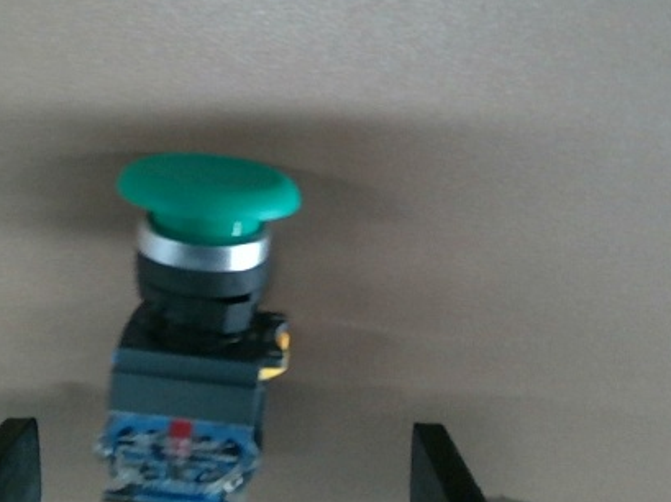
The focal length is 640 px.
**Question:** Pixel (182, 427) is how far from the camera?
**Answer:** Its depth is about 0.138 m.

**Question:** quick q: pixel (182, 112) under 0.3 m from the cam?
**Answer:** yep

